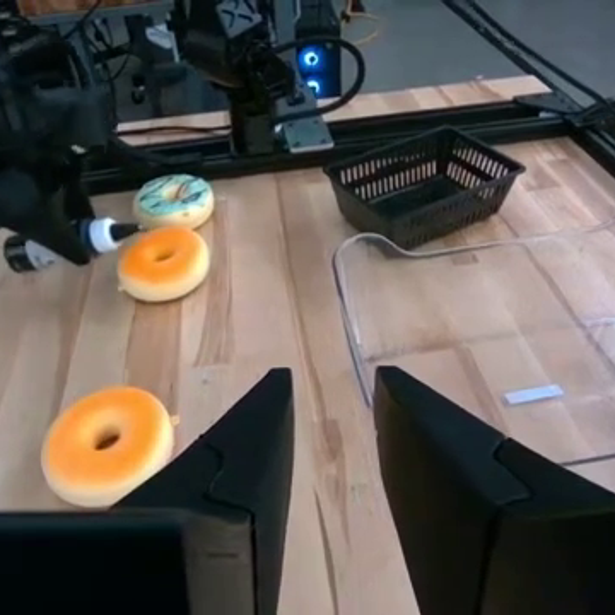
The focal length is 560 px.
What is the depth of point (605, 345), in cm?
41.0
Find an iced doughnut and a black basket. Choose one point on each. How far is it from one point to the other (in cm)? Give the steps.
Iced doughnut: at (108, 450), depth ≈ 34.4 cm
Black basket: at (422, 187), depth ≈ 58.1 cm
Offset across the image ≈ 32.7 cm
Depth offset = 58.1 - 34.4 = 23.7 cm
Straight-line distance = √(offset across the image² + depth offset²) = √(32.7² + 23.7²) = 40.4 cm
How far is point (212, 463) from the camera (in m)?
0.069
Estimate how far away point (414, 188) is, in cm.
58.1
